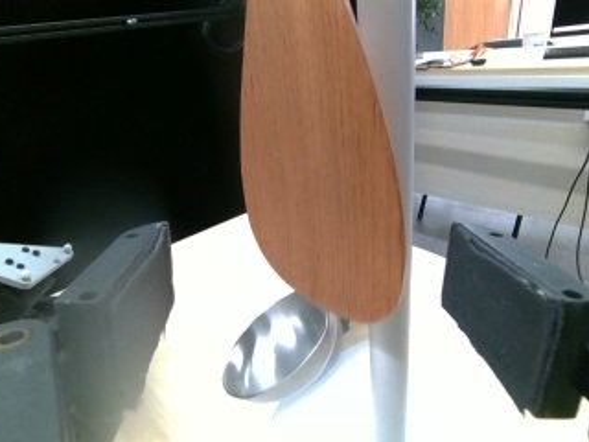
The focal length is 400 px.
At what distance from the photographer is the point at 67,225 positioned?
123.0cm

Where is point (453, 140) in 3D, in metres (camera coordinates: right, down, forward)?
(0.584, -0.296, 1.504)

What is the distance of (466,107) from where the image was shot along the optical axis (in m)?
1.427

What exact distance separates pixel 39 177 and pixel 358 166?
1294mm

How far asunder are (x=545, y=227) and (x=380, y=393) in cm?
160.9

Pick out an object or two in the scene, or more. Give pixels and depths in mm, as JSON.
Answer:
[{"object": "pole", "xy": [389, 378], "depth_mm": 193}, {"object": "spatula", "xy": [317, 157], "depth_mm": 118}, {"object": "ladle bowl", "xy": [280, 354], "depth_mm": 202}]

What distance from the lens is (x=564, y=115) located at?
4.021 feet

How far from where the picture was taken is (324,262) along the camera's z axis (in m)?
0.135

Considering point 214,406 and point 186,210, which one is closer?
point 214,406

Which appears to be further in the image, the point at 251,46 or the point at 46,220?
the point at 46,220

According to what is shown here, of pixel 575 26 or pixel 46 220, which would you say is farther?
pixel 575 26

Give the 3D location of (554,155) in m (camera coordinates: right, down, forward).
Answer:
(0.810, -0.204, 1.284)

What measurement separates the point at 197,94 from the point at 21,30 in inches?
22.15

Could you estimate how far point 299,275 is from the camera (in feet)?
0.488

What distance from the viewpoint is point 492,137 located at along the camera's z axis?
55.07 inches

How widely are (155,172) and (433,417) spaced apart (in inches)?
50.22

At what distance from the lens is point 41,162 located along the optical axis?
113.3 cm

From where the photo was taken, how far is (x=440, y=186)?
161.6cm
